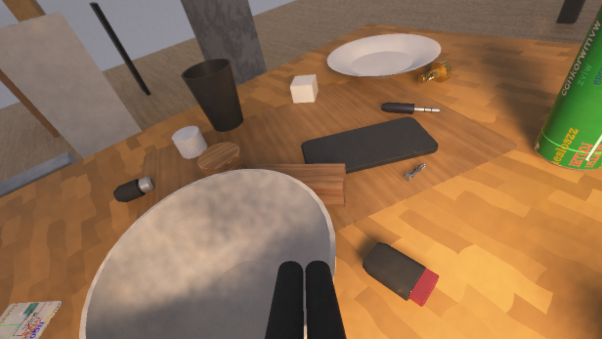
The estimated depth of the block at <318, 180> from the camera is 247 mm.
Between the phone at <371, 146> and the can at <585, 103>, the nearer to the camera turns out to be the can.
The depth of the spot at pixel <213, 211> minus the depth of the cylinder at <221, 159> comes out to -51 mm.
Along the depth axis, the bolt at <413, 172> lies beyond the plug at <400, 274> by 79 mm.
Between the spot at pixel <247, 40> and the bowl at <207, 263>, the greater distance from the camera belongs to the spot at pixel <247, 40>.
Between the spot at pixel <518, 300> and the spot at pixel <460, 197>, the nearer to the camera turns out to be the spot at pixel <518, 300>.
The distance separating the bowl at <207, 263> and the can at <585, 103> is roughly 320 mm.
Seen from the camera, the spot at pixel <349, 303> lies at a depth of 190 mm.
